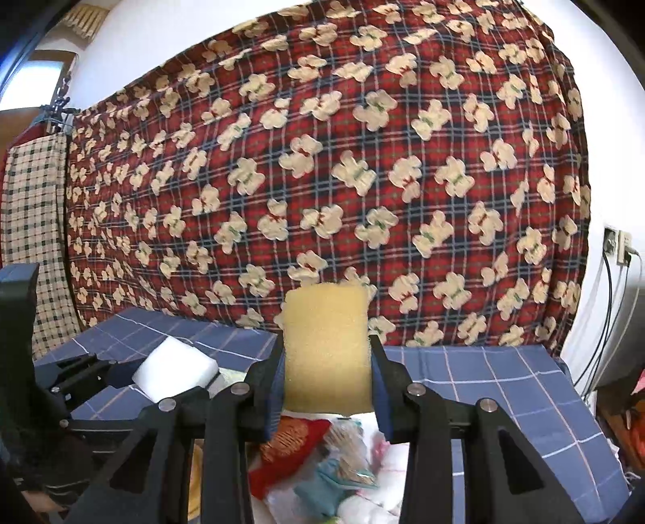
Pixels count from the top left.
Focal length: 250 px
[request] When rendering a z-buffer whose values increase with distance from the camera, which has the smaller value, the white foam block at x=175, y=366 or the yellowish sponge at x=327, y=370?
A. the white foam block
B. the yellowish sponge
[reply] B
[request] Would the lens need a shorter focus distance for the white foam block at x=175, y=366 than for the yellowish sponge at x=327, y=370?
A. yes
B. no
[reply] B
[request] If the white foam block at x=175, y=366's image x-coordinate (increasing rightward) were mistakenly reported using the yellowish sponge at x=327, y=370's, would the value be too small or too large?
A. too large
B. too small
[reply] A
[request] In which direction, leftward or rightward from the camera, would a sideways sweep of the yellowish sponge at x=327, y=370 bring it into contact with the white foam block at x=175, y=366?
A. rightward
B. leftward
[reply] B
